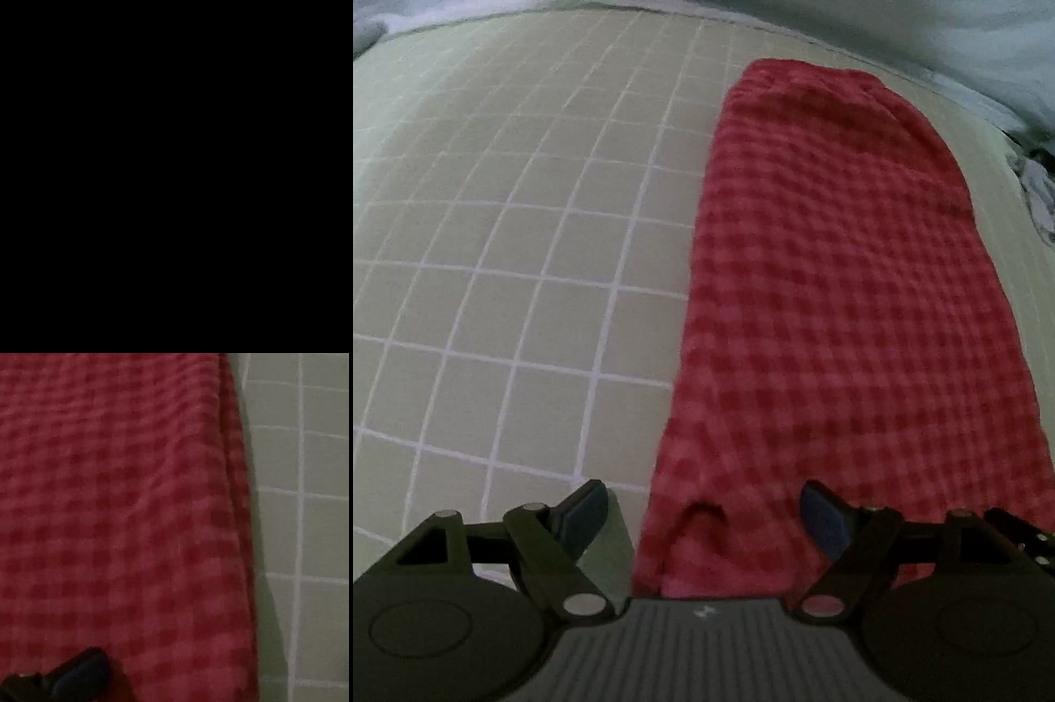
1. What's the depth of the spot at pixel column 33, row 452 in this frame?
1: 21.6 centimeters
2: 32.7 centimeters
1
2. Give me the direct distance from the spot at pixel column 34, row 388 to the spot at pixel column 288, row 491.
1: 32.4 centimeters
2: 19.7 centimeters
2
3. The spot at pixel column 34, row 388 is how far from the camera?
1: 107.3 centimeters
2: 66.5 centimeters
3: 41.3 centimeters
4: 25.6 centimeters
4
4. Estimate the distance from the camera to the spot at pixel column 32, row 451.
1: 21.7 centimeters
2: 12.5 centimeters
1
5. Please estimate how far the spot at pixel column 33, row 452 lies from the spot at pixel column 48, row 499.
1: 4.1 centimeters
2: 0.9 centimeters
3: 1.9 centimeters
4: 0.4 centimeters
1
